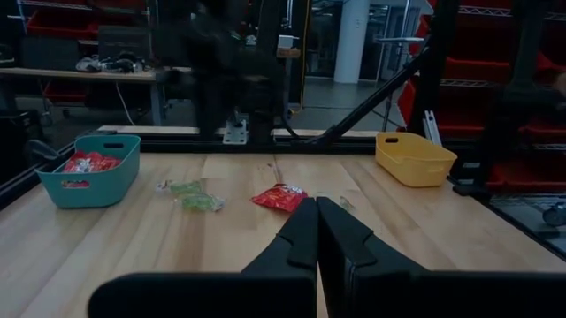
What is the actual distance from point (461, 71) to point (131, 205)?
61.27 inches

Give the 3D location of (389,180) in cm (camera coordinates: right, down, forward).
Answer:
(19.8, 3.6, 54.1)

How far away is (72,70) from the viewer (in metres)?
2.046

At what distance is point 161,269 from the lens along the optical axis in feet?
0.992

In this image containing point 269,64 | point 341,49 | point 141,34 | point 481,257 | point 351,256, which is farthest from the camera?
point 341,49

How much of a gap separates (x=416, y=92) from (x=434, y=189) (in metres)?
0.246

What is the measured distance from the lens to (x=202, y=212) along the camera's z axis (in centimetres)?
40.6

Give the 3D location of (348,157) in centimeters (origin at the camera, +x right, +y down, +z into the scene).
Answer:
(14.2, -0.9, 63.5)

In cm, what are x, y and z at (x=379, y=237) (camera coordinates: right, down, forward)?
(12.6, 10.1, 38.0)

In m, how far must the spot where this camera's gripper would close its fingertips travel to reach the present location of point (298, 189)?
0.332

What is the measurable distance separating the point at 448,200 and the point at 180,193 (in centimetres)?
44.5

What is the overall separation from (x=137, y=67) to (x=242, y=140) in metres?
2.026

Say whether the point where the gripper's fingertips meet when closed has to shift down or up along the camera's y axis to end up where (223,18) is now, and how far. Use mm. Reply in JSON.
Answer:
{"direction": "up", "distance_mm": 195}

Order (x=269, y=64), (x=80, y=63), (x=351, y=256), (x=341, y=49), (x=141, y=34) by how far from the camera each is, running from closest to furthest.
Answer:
(x=351, y=256) < (x=269, y=64) < (x=80, y=63) < (x=141, y=34) < (x=341, y=49)

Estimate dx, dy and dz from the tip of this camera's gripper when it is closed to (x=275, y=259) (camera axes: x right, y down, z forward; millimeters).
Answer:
(-12, 2, -47)

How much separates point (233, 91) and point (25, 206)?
0.331 m

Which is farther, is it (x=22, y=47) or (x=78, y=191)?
(x=22, y=47)

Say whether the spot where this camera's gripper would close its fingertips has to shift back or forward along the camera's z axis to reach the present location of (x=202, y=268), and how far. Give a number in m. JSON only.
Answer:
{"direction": "forward", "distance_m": 0.199}

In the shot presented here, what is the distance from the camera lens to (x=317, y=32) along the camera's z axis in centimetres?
505.7

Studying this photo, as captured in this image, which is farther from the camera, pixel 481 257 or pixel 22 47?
pixel 22 47

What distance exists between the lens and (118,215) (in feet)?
1.260

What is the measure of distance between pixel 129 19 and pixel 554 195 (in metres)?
3.908

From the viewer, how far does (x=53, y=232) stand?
0.344 m

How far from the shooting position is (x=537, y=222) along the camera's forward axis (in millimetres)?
2145

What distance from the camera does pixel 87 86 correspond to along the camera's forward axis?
8.167 feet

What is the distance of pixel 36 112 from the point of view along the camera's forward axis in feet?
6.398

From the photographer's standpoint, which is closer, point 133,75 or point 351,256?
point 351,256
